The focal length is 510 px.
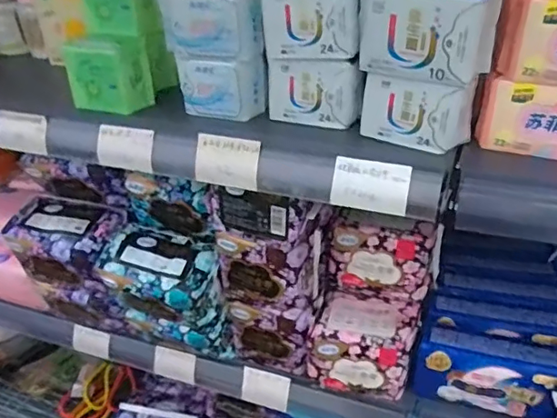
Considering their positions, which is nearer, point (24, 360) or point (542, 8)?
point (542, 8)

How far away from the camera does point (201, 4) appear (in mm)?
476

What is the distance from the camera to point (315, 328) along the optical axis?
637 millimetres

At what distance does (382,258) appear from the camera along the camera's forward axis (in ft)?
2.089

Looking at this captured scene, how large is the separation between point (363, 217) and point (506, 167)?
219 mm

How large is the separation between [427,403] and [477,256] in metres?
0.220

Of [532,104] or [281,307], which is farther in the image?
[281,307]

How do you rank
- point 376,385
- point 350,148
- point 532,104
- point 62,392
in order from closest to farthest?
point 532,104 < point 350,148 < point 376,385 < point 62,392

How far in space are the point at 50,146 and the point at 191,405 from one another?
54.6 centimetres

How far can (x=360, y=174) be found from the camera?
0.461 m

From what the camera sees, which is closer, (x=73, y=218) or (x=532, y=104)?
(x=532, y=104)

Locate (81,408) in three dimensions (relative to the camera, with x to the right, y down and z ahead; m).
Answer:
(-0.402, 0.408, 1.063)

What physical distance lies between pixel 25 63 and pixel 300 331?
572 millimetres

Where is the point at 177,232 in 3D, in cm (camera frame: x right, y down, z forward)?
(-13.3, 3.1, 67.9)

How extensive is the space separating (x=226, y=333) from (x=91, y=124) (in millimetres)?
322

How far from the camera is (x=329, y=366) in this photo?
0.644m

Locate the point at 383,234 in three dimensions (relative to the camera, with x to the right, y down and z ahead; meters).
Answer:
(0.131, 0.032, 0.620)

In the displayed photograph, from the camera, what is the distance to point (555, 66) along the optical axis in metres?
0.402

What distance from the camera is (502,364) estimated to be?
58.5 cm

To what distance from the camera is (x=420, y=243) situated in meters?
0.610

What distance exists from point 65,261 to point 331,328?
353 millimetres

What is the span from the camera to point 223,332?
0.685 metres

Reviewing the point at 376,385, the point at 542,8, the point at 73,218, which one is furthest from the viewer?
the point at 73,218
